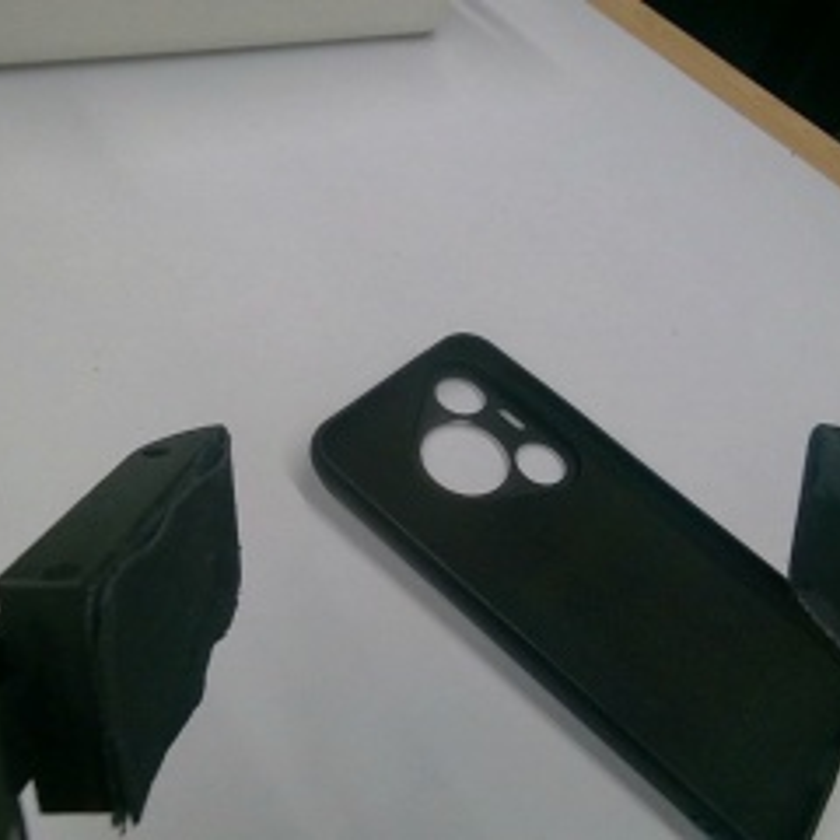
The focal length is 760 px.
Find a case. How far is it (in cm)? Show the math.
Location: (600, 593)
Endpoints: (388, 379), (832, 786)
Apparent size = sqrt((832 - 388)^2 + (786 - 379)^2) = 602 px
True size ≈ 17.1 cm
Distance from the camera = focal length * true size / apparent size = 760 * 17.1 / 602 = 21.6 cm
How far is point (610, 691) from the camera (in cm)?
20.0
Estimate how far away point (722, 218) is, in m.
0.369
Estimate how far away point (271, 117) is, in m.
0.335
